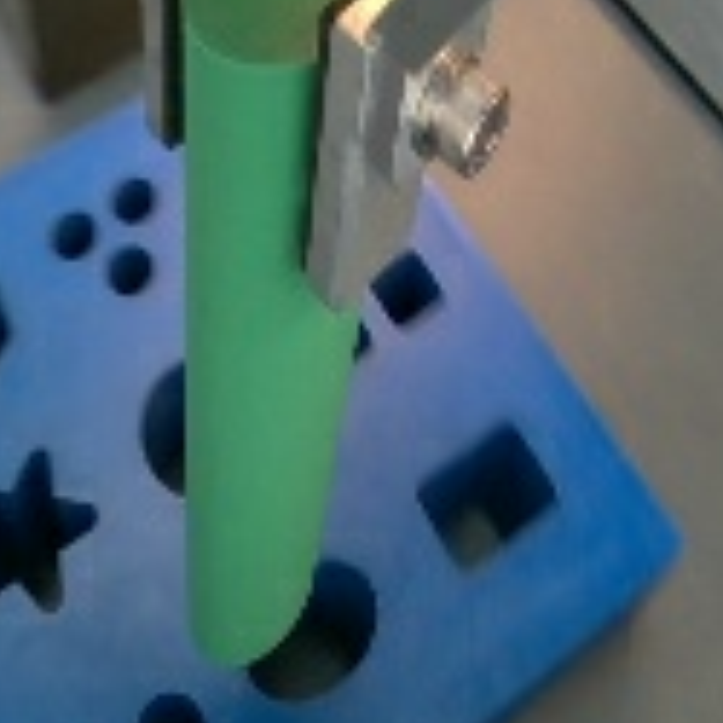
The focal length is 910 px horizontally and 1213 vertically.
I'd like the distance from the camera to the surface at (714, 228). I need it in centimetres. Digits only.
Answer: 44.6
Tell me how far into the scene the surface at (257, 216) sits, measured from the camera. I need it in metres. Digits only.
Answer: 0.131
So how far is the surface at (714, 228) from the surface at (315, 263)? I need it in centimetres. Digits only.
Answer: 36.2
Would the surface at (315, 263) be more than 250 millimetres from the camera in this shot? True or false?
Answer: False
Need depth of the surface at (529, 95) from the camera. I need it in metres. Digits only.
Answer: 0.471
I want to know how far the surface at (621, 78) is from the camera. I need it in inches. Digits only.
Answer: 19.0
